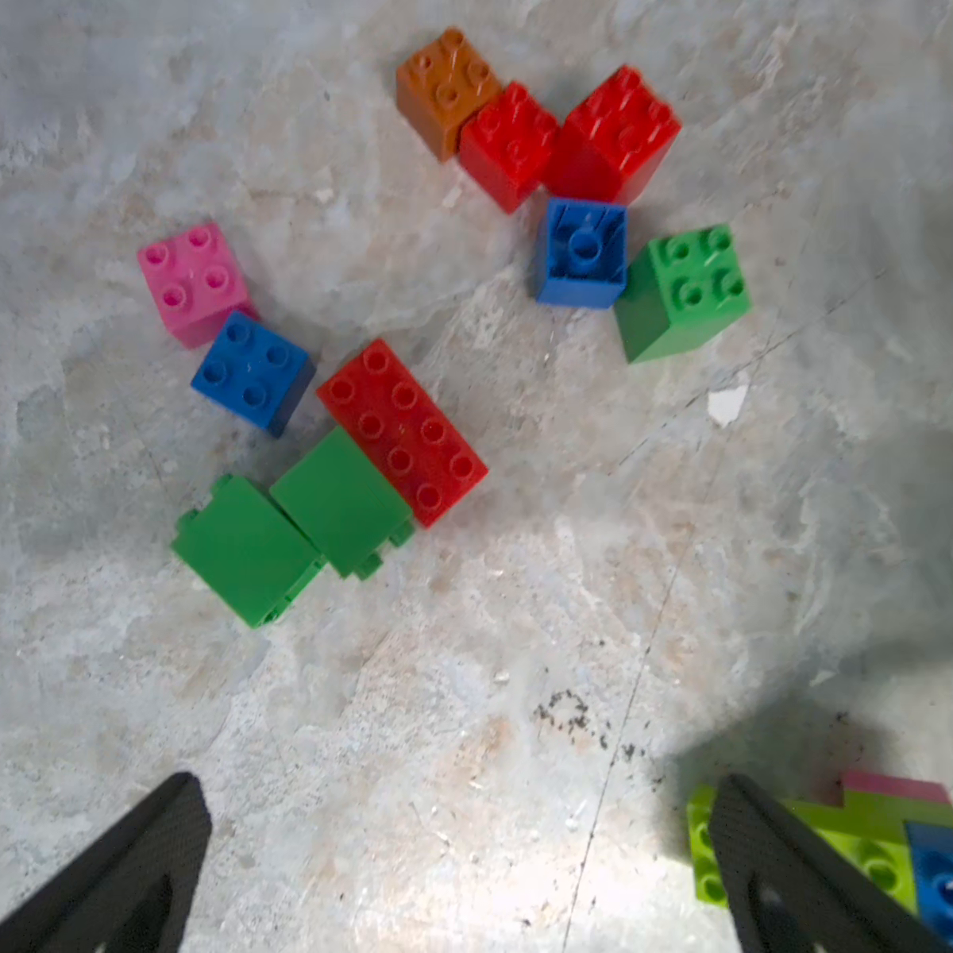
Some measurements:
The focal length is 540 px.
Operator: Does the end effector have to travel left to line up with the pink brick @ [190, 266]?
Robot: yes
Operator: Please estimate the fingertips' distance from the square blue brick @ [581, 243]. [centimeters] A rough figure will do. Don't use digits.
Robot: nineteen centimetres
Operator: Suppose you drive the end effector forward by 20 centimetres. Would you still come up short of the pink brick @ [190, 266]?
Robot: no
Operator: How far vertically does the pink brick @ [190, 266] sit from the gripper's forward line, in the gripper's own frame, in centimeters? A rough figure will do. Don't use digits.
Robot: up seven centimetres
